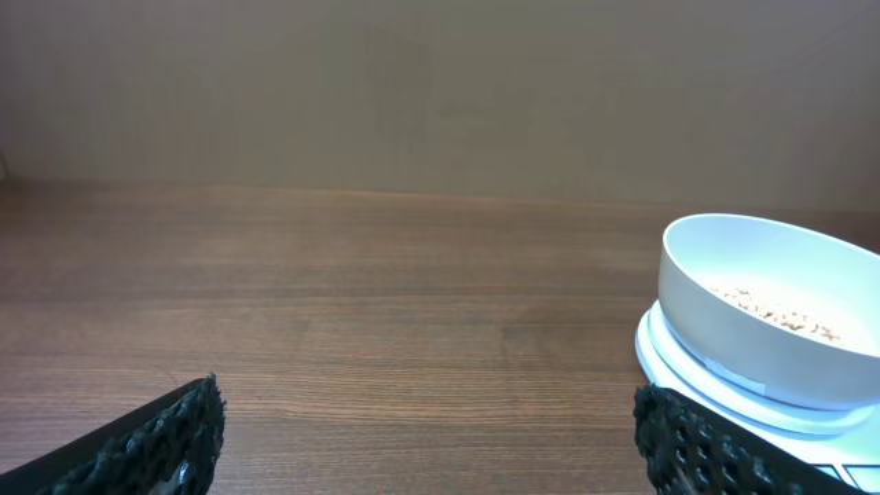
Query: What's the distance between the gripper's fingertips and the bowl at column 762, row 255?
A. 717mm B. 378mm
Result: B
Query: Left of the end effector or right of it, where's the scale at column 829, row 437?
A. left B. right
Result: B
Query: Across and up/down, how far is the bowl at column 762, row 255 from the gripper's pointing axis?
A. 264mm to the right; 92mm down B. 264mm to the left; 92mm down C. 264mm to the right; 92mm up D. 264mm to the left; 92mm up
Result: A
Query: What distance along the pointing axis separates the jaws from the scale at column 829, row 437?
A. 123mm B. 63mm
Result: A
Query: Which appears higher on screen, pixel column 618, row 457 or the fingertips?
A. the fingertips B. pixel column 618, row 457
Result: A
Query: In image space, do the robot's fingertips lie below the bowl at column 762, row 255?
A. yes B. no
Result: A
